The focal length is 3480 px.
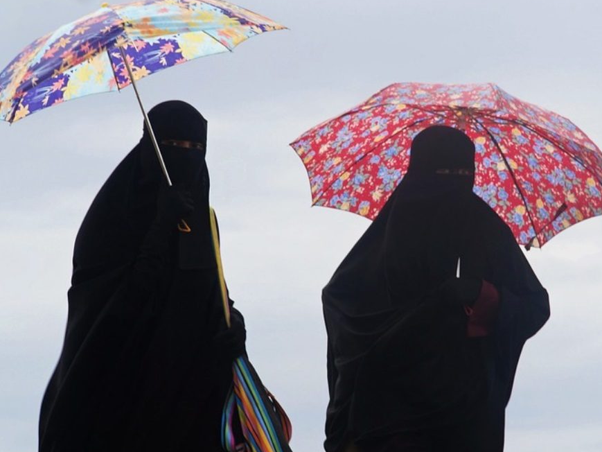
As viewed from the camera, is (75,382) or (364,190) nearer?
(75,382)

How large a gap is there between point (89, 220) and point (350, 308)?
6.82 feet

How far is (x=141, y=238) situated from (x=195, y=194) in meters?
0.30

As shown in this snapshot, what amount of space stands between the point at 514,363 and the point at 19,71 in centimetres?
377

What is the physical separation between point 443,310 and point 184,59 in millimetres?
2449

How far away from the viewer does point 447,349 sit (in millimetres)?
15658

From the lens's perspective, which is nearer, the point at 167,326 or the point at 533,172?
the point at 167,326

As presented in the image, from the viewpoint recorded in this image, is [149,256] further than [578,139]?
No

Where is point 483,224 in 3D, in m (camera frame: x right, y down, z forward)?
(0.84, 0.00, 16.06)

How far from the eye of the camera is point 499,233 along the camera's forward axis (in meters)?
16.1

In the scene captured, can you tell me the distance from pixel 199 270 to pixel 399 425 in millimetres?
1618

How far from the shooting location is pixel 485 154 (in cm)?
1735

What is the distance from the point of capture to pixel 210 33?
45.3 ft

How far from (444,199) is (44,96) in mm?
3033

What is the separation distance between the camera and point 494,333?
15736mm

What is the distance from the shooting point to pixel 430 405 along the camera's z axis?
15.6 metres

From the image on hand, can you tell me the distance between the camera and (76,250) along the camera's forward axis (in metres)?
14.7

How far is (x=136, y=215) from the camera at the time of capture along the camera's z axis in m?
14.6

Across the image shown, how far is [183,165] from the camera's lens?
14.6 metres

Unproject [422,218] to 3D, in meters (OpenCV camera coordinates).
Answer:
(0.56, -0.03, 16.02)

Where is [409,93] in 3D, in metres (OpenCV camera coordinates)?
(0.53, -0.65, 16.99)
